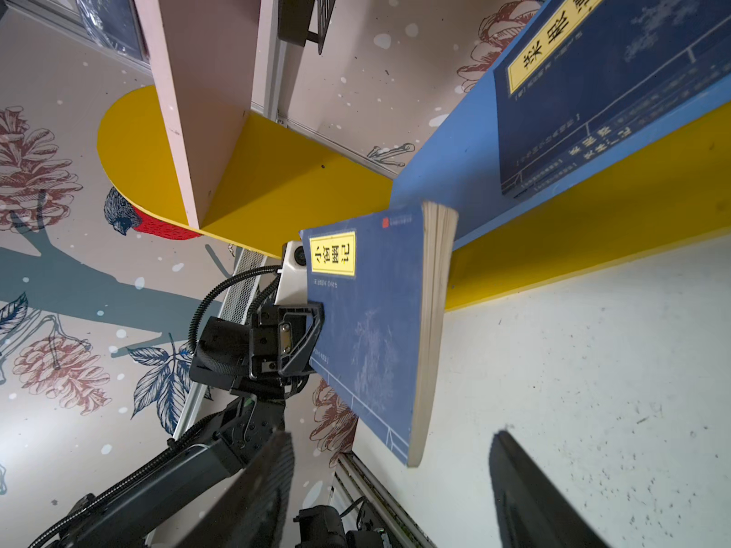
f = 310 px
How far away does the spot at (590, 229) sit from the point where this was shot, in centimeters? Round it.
31 centimeters.

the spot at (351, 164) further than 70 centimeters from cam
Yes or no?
No

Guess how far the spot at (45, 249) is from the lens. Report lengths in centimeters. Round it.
68 centimeters, roughly.

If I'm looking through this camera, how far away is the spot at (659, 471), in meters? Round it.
0.22 meters, roughly.

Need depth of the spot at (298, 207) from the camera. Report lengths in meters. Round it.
Approximately 0.48 meters.

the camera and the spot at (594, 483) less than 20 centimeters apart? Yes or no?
No

